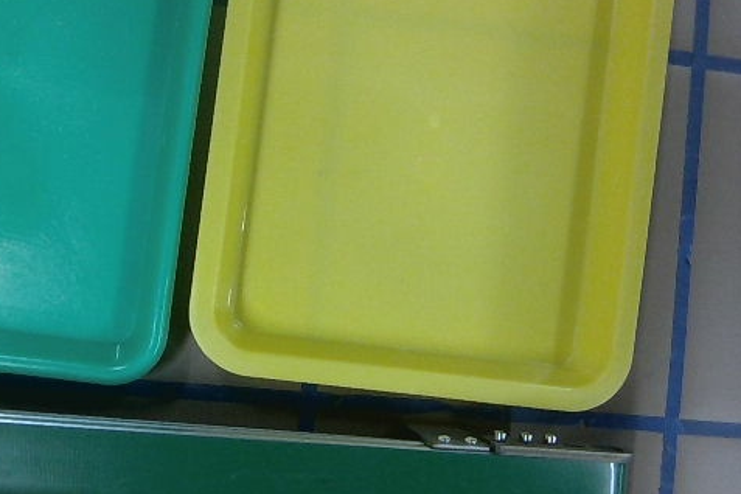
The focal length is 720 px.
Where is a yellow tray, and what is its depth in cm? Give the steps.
Position in the image: (429, 190)
Endpoints: (216, 111), (652, 161)
Size in the image = sqrt((652 - 216)**2 + (161 - 111)**2) = 439 px
Actual size ~ 26.1 cm
Distance from the camera = focal length * actual size / size in the image = 720 * 26.1 / 439 = 42.8 cm
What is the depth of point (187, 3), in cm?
41.6
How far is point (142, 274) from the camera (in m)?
0.42
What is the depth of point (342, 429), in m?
0.44
